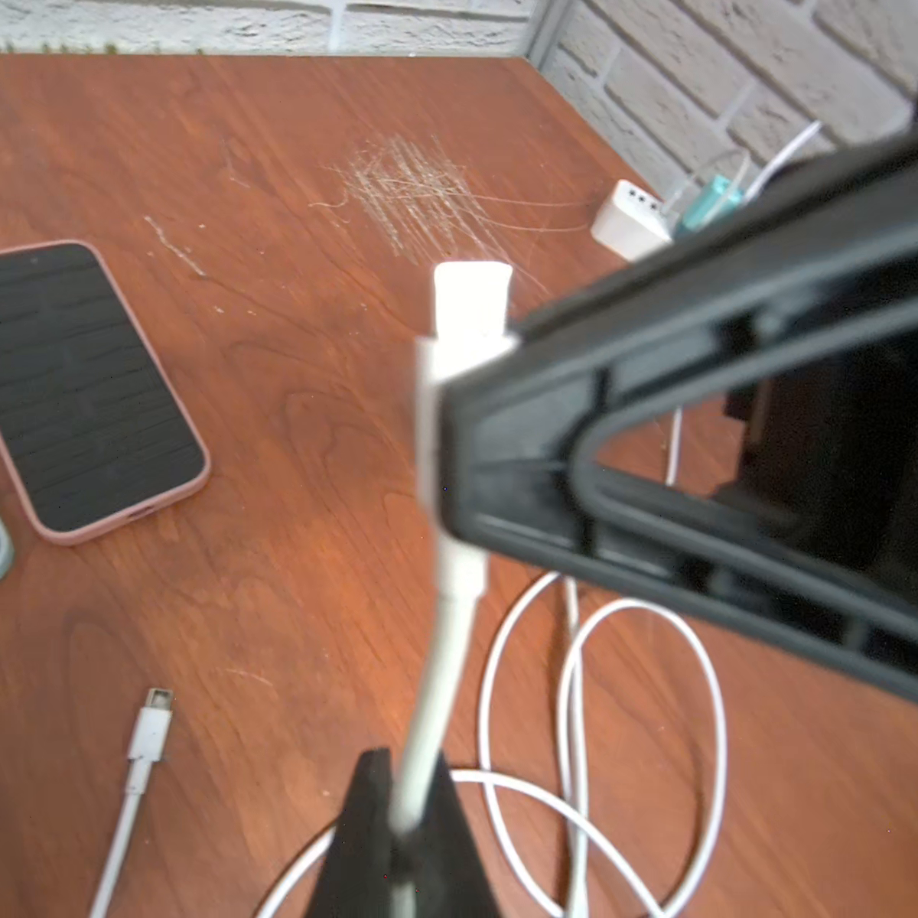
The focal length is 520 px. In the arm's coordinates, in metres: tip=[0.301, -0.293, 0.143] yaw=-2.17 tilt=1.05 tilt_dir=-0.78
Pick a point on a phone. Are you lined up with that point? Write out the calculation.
Phone: at (101, 444)
Going straight down, the gripper lands at: (306, 787)
Error right in the picture ≈ -0.106 m
Error up in the picture ≈ 0.123 m
Picture right, in the arm's axes = (cos(yaw), sin(yaw)) = (cos(-2.17), sin(-2.17)) = (-0.564, -0.826)
Picture up, in the arm's axes = (-sin(yaw), cos(yaw)) = (0.826, -0.564)
Move = error right × picture right + error up × picture up = -0.106 × (-0.564, -0.826) + 0.123 × (0.826, -0.564) = (0.161, 0.018) m
Target = tip + move = (0.301, -0.293) + (0.161, 0.018) = (0.462, -0.275) m
Length of the move = √(0.161² + 0.018²) = 0.162 m
Lined up (within 0.02 m)? 0.162 ≥ 0.02, so no
